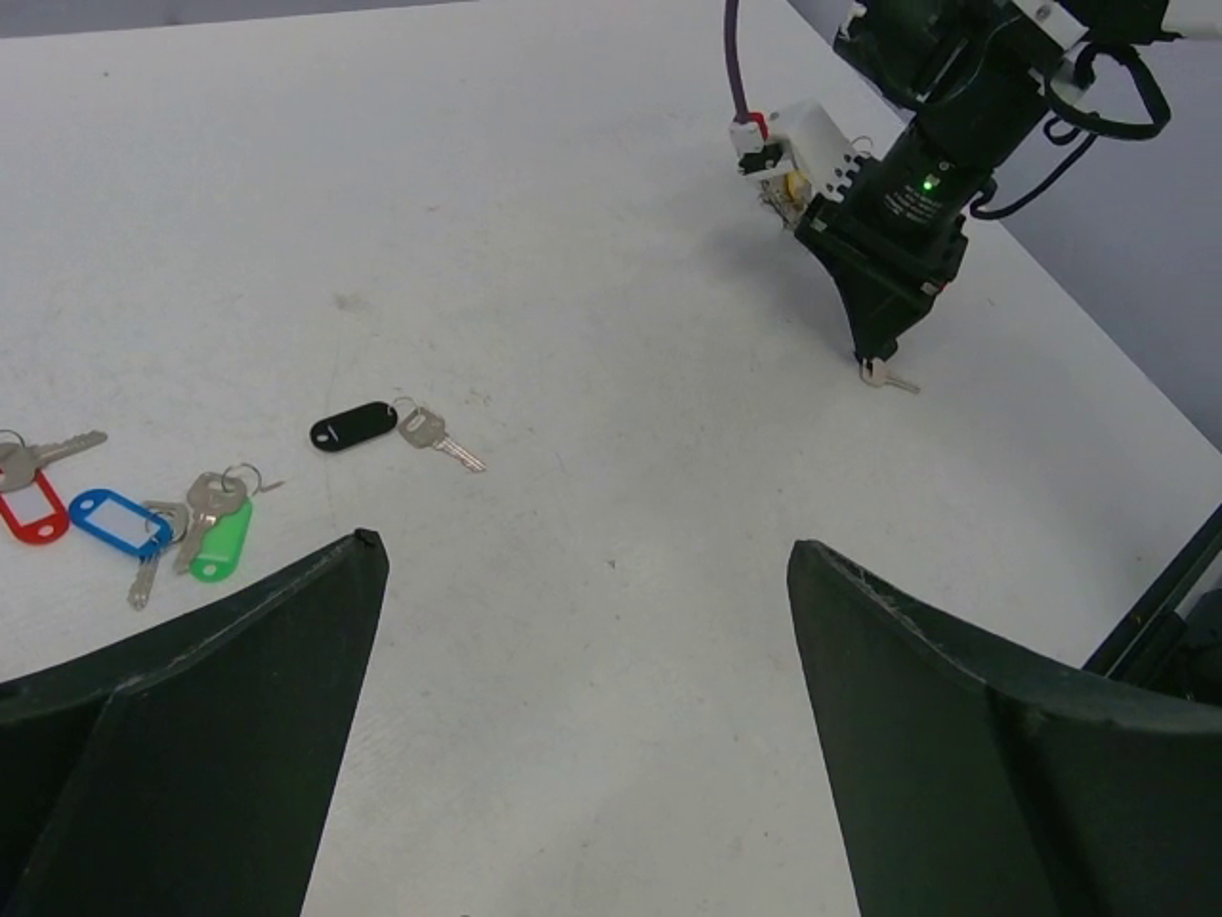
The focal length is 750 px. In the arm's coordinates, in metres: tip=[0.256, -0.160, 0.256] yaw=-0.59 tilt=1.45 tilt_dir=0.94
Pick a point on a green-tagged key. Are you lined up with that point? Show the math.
Green-tagged key: pixel (214, 564)
Where the gripper would land, going straight down: (430, 765)
Gap right in the picture ≈ -0.114 m
Gap up in the picture ≈ 0.082 m
Picture right, in the arm's axes = (cos(yaw), sin(yaw)) = (cos(-0.59), sin(-0.59)) = (0.831, -0.556)
Picture up, in the arm's axes = (-sin(yaw), cos(yaw)) = (0.556, 0.831)
Move = gap right × picture right + gap up × picture up = -0.114 × (0.831, -0.556) + 0.082 × (0.556, 0.831) = (-0.049, 0.132) m
New position = tip + move = (0.256, -0.160) + (-0.049, 0.132) = (0.207, -0.028) m
Distance to move = √((-0.049)² + 0.132²) = 0.141 m
Lined up (within 0.02 m)? 0.141 ≥ 0.02, so no
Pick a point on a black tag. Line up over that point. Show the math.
Black tag: pixel (340, 430)
Where the gripper would land, going straight down: (430, 765)
Gap right in the picture ≈ -0.071 m
Gap up in the picture ≈ 0.164 m
Picture right, in the arm's axes = (cos(yaw), sin(yaw)) = (cos(-0.59), sin(-0.59)) = (0.831, -0.556)
Picture up, in the arm's axes = (-sin(yaw), cos(yaw)) = (0.556, 0.831)
Move = gap right × picture right + gap up × picture up = -0.071 × (0.831, -0.556) + 0.164 × (0.556, 0.831) = (0.032, 0.176) m
New position = tip + move = (0.256, -0.160) + (0.032, 0.176) = (0.288, 0.016) m
Distance to move = √(0.032² + 0.176²) = 0.179 m
Lined up before moving (within 0.02 m)? 0.179 ≥ 0.02, so no
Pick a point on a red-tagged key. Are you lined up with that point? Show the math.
Red-tagged key: pixel (35, 516)
Where the gripper would land, going straight down: (430, 765)
Gap right in the picture ≈ -0.194 m
Gap up in the picture ≈ 0.092 m
Picture right, in the arm's axes = (cos(yaw), sin(yaw)) = (cos(-0.59), sin(-0.59)) = (0.831, -0.556)
Picture up, in the arm's axes = (-sin(yaw), cos(yaw)) = (0.556, 0.831)
Move = gap right × picture right + gap up × picture up = -0.194 × (0.831, -0.556) + 0.092 × (0.556, 0.831) = (-0.110, 0.184) m
New position = tip + move = (0.256, -0.160) + (-0.110, 0.184) = (0.146, 0.024) m
Distance to move = √((-0.110)² + 0.184²) = 0.214 m
Lined up (within 0.02 m)? 0.214 ≥ 0.02, so no
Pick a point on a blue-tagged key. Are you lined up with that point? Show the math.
Blue-tagged key: pixel (117, 520)
Where the gripper would land, going straight down: (430, 765)
Gap right in the picture ≈ -0.160 m
Gap up in the picture ≈ 0.095 m
Picture right, in the arm's axes = (cos(yaw), sin(yaw)) = (cos(-0.59), sin(-0.59)) = (0.831, -0.556)
Picture up, in the arm's axes = (-sin(yaw), cos(yaw)) = (0.556, 0.831)
Move = gap right × picture right + gap up × picture up = -0.160 × (0.831, -0.556) + 0.095 × (0.556, 0.831) = (-0.080, 0.168) m
New position = tip + move = (0.256, -0.160) + (-0.080, 0.168) = (0.176, 0.008) m
Distance to move = √((-0.080)² + 0.168²) = 0.186 m
Lined up (within 0.02 m)? 0.186 ≥ 0.02, so no
